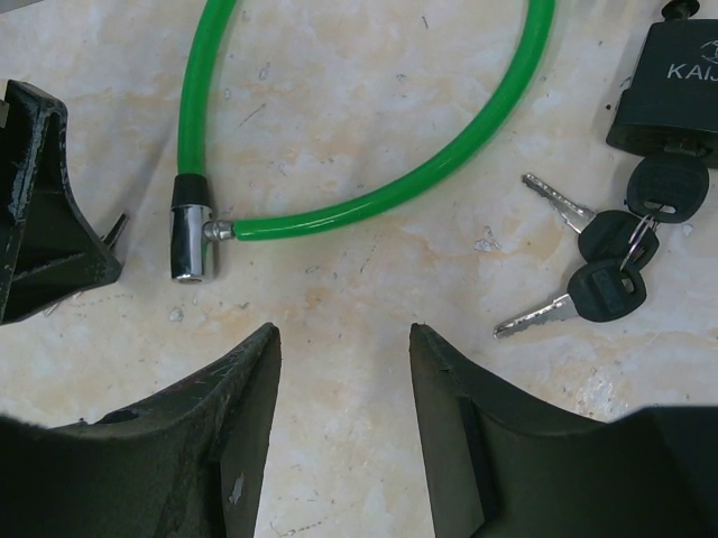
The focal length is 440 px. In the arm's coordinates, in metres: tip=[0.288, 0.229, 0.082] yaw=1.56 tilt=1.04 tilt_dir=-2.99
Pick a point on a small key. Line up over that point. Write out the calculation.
Small key: pixel (669, 184)
Spot straight below the gripper: (388, 334)
Gap right in the image ≈ 0.117 m
Gap up in the image ≈ 0.057 m
Image right, in the arm's axes = (cos(yaw), sin(yaw)) = (cos(1.56), sin(1.56)) = (0.011, 1.000)
Image up, in the arm's axes = (-sin(yaw), cos(yaw)) = (-1.000, 0.011)
Move = gap right × image right + gap up × image up = 0.117 × (0.011, 1.000) + 0.057 × (-1.000, 0.011) = (-0.056, 0.118) m
Target = tip + move = (0.288, 0.229) + (-0.056, 0.118) = (0.232, 0.347) m
Length of the move = √((-0.056)² + 0.118²) = 0.131 m
Lined up before the move (within 0.02 m)? 0.131 ≥ 0.02, so no
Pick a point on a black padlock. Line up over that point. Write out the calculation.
Black padlock: pixel (666, 109)
Spot straight below the gripper: (388, 334)
Gap right in the image ≈ 0.116 m
Gap up in the image ≈ 0.085 m
Image right, in the arm's axes = (cos(yaw), sin(yaw)) = (cos(1.56), sin(1.56)) = (0.011, 1.000)
Image up, in the arm's axes = (-sin(yaw), cos(yaw)) = (-1.000, 0.011)
Move = gap right × image right + gap up × image up = 0.116 × (0.011, 1.000) + 0.085 × (-1.000, 0.011) = (-0.084, 0.117) m
Target = tip + move = (0.288, 0.229) + (-0.084, 0.117) = (0.204, 0.346) m
Length of the move = √((-0.084)² + 0.117²) = 0.144 m
Lined up before the move (within 0.02 m)? 0.144 ≥ 0.02, so no
